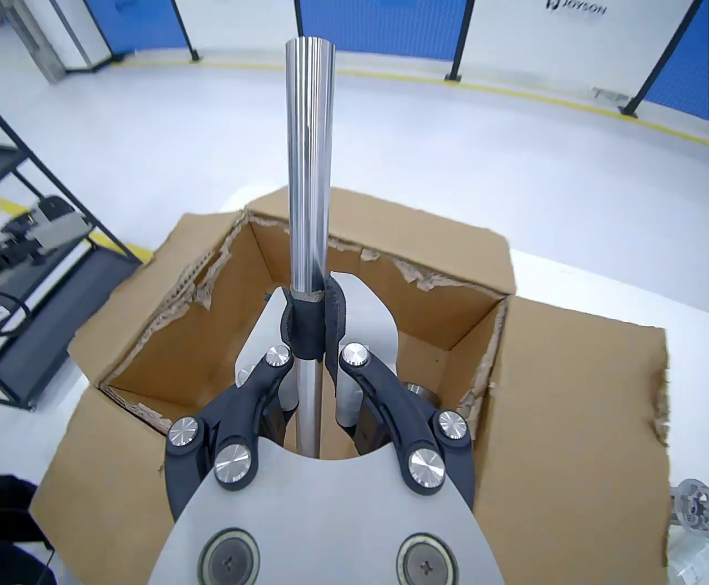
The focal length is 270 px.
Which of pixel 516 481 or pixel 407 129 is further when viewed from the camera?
pixel 407 129

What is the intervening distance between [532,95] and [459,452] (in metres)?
2.99

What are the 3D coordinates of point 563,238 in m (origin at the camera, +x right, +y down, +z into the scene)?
(1.156, -0.233, 1.293)

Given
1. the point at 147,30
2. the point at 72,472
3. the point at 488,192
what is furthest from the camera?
the point at 147,30

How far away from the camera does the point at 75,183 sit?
174.5cm

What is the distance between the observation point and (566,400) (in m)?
0.19

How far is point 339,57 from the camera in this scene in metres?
2.40

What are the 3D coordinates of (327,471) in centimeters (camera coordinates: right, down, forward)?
(-0.3, 4.2, 5.9)

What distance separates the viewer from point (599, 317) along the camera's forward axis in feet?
0.70

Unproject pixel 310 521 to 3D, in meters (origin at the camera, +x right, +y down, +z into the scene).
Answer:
(-0.006, 0.047, 0.051)

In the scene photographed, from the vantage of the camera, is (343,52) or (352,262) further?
(343,52)

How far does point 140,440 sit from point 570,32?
3.04 metres

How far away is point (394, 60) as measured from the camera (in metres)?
2.27

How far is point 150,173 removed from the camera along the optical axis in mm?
1760

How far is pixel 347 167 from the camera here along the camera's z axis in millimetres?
1643

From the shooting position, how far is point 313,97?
0.09m

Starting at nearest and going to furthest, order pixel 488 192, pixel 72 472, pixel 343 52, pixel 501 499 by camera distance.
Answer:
pixel 501 499 → pixel 72 472 → pixel 488 192 → pixel 343 52

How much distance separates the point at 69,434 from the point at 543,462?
363mm

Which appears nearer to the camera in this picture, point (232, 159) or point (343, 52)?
point (232, 159)

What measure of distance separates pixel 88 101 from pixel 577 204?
4176 mm

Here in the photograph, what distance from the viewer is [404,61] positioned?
2252 millimetres

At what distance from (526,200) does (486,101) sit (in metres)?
1.14

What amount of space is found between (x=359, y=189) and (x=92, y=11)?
4.08 meters
